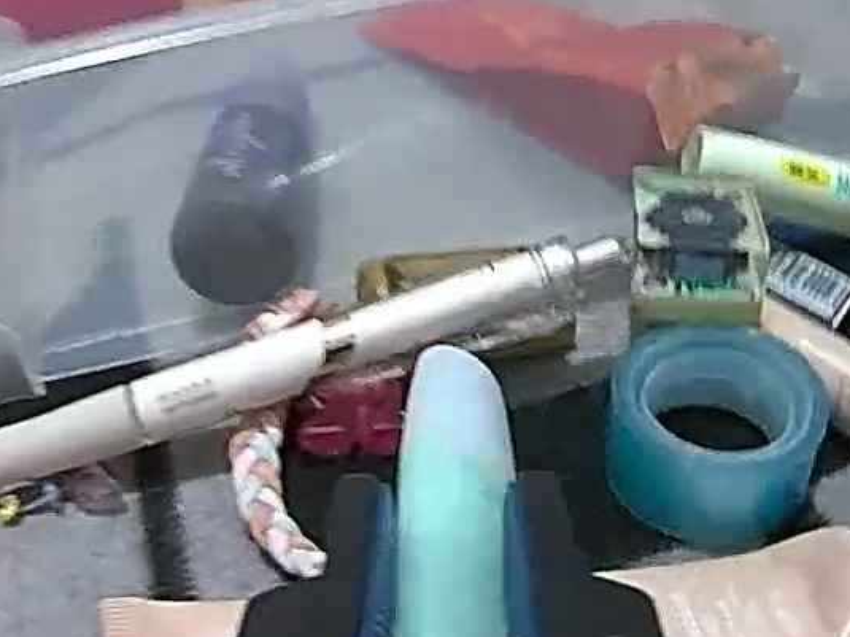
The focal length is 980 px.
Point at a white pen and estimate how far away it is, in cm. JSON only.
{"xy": [280, 372], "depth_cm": 16.8}
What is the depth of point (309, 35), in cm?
16.2
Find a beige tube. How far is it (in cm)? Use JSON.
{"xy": [804, 586], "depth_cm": 13.6}
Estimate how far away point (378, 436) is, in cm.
17.6
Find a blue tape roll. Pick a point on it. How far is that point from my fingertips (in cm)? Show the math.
Where the fingertips would meet: pixel (452, 514), depth ≈ 13.1 cm
Blue tape roll: pixel (717, 420), depth ≈ 18.0 cm
Forward = object depth - fingertip depth = 18.0 - 13.1 = 4.9 cm
Right of the fingertips ≈ 5.0 cm
Down from the fingertips ≈ -0.4 cm
Total distance = √(forward² + right² + down²) = √(4.9² + 5.0² + (-0.4)²) = 7.0 cm
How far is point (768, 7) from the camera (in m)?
0.197
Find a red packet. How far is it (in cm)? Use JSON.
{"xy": [550, 46], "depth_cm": 18.3}
